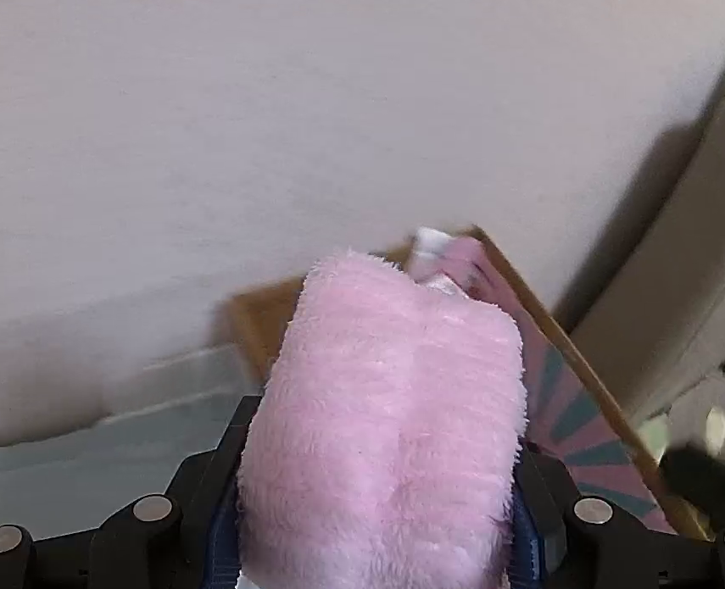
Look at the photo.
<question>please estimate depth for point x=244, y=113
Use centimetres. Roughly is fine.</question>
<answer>22 cm.</answer>
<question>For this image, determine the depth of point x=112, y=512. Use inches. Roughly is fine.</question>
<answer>11 in.</answer>
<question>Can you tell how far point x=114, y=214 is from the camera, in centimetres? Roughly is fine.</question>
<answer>23 cm.</answer>
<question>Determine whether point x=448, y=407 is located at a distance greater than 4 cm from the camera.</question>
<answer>Yes.</answer>
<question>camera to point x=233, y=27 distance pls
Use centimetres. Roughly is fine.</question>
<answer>19 cm.</answer>
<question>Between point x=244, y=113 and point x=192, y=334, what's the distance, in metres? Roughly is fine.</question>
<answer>0.15 m.</answer>
